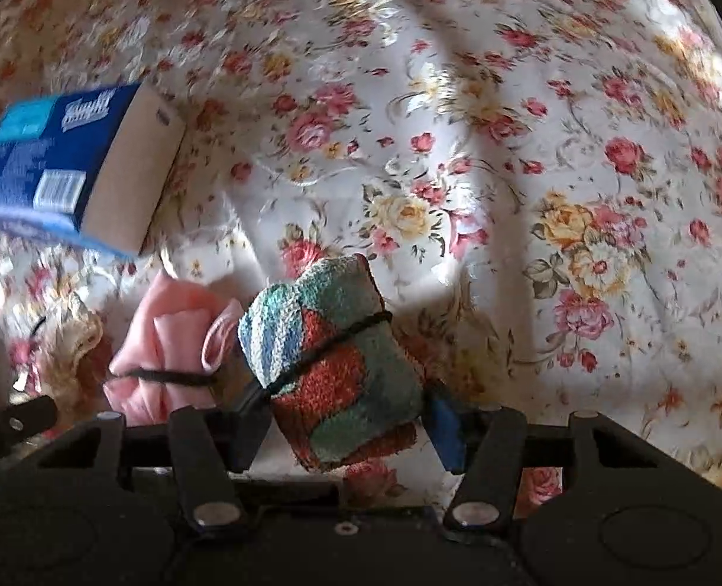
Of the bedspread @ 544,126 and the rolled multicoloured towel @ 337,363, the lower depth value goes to the rolled multicoloured towel.
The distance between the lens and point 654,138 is 19.3 centimeters.
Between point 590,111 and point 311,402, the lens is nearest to point 311,402.
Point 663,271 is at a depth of 16.6 centimeters.
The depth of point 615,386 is 15.5 centimeters.
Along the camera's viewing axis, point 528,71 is 22.5 centimeters out.
